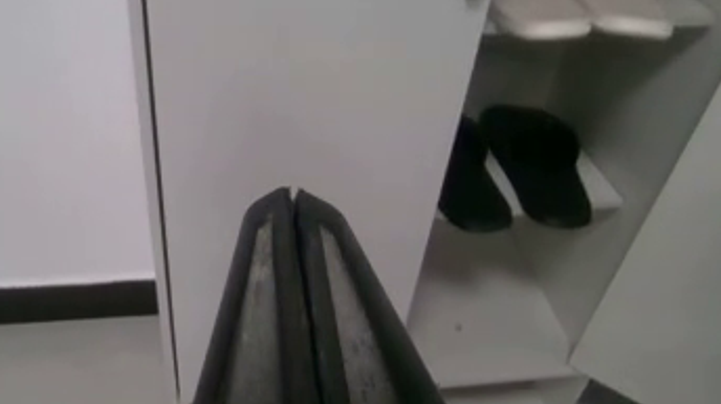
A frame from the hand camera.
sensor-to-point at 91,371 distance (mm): 936
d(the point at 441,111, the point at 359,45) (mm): 99
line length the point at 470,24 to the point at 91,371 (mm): 726
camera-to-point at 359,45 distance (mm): 507
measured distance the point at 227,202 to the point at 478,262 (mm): 537
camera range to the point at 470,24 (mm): 524
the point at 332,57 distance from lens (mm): 507
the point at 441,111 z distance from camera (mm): 570
